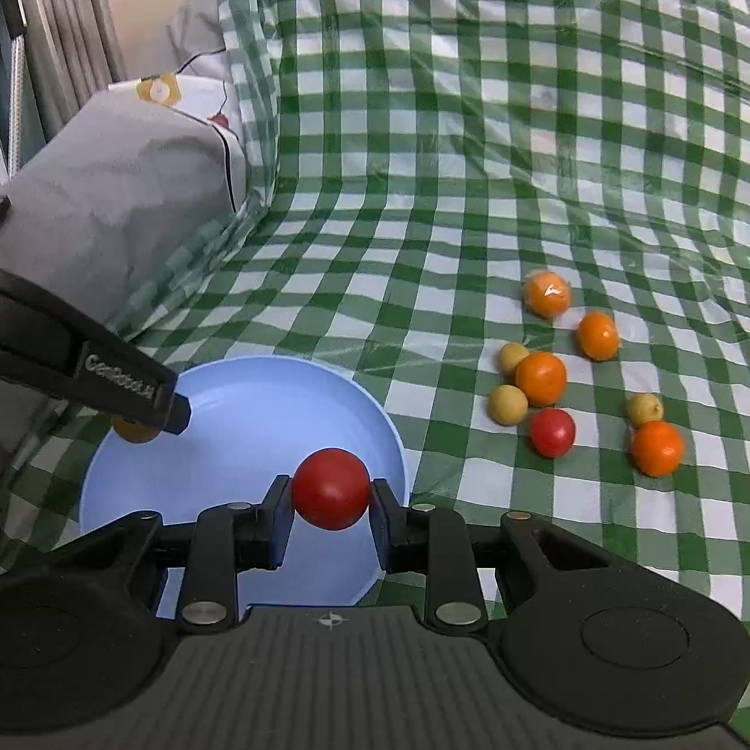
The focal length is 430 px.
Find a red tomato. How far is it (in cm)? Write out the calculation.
Location: (332, 488)
Edge pixels: (331, 448), (331, 530)
Span in the image = 530 - 448 = 82 px
Actual span: about 2.7 cm
Depth = focal length * actual span / span in the image = 430 * 2.7 / 82 = 14.2 cm
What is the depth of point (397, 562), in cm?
9.5
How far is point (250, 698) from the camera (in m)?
0.040
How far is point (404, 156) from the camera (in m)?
0.470
